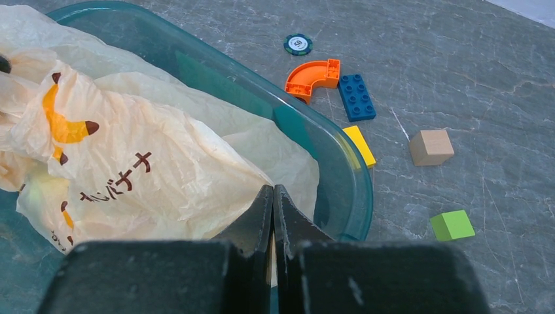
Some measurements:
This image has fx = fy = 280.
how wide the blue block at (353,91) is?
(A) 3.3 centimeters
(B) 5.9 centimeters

A

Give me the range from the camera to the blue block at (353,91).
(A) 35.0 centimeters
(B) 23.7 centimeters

A

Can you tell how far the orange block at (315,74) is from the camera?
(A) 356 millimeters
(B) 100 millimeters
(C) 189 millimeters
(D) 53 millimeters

A

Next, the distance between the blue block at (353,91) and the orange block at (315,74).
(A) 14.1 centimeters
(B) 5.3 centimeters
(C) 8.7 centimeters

B

